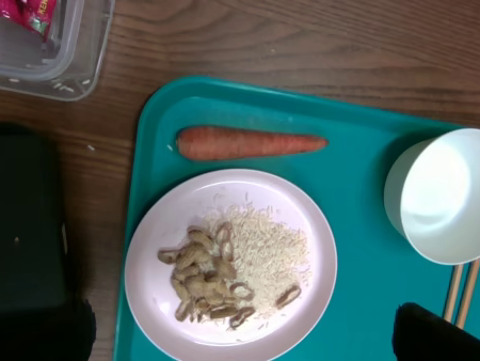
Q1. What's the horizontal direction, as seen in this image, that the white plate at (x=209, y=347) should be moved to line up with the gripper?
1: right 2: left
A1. 1

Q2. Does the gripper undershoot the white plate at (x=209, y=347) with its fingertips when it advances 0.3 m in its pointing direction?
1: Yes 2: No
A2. 2

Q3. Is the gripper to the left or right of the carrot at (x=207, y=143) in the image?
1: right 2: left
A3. 1

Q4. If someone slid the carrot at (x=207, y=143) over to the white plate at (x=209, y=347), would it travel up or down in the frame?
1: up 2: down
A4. 2

